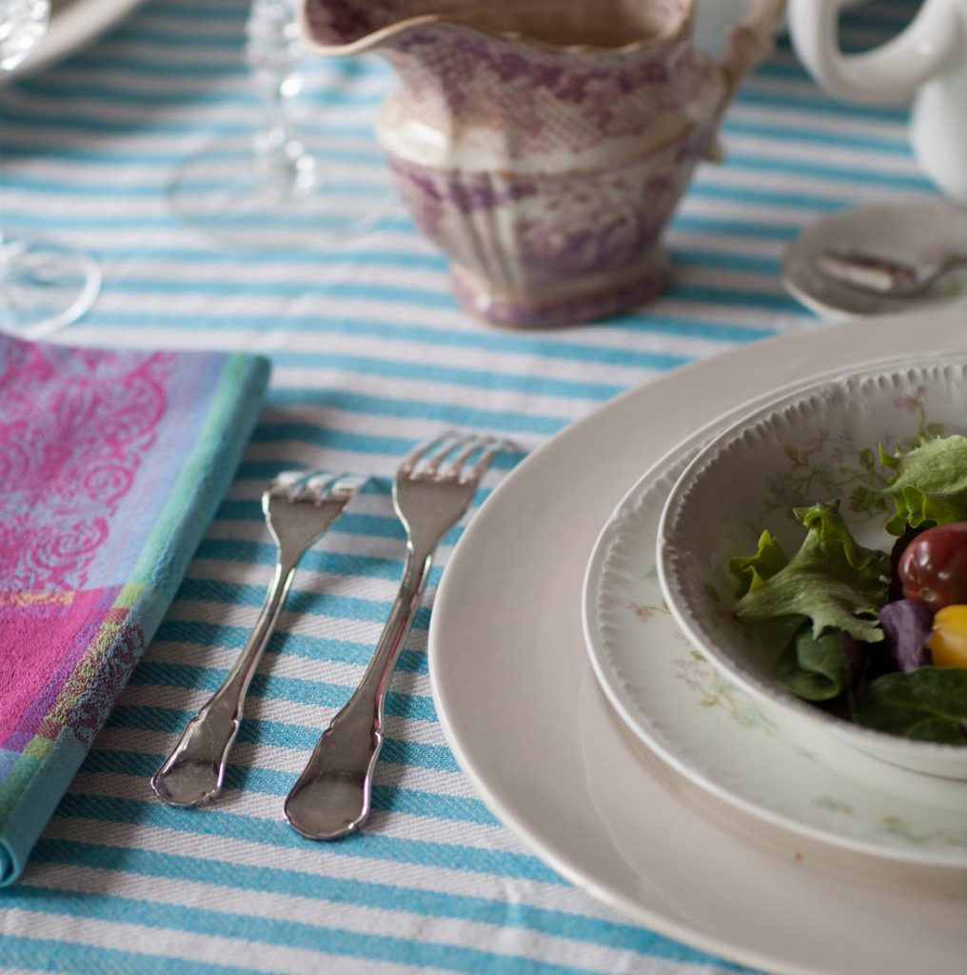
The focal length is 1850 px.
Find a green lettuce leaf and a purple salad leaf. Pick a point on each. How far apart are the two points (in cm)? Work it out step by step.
Green lettuce leaf: pixel (826, 581), depth ≈ 45.6 cm
Purple salad leaf: pixel (908, 632), depth ≈ 44.0 cm
Difference in the image plane ≈ 2.0 cm
Depth difference = 45.6 - 44.0 = 1.6 cm
Straight-line distance = sqrt(difference in the image plane^2 + depth difference^2) = sqrt(2.0^2 + 1.6^2) = 2.6 cm
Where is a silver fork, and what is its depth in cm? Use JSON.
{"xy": [364, 711], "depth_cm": 49.0}
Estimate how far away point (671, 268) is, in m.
0.705
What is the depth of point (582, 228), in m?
0.637
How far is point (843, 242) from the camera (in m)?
0.689
